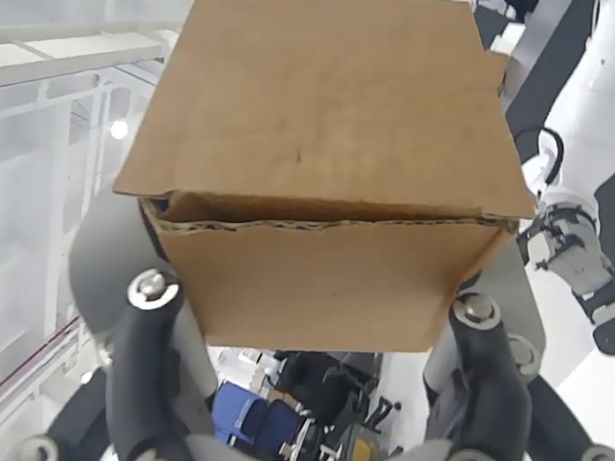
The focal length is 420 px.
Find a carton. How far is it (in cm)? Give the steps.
Position in the image: (323, 144)
Opposite edges: (123, 163), (523, 174)
Size in pixels = √((523 - 123)² + (174 - 163)²) = 400 px
Physical size ≈ 8.0 cm
Depth = focal length × physical size / size in pixels = 420 × 8.0 / 400 = 8.4 cm
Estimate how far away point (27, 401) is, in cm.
667.5
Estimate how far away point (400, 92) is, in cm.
9.6
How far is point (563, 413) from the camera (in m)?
0.082
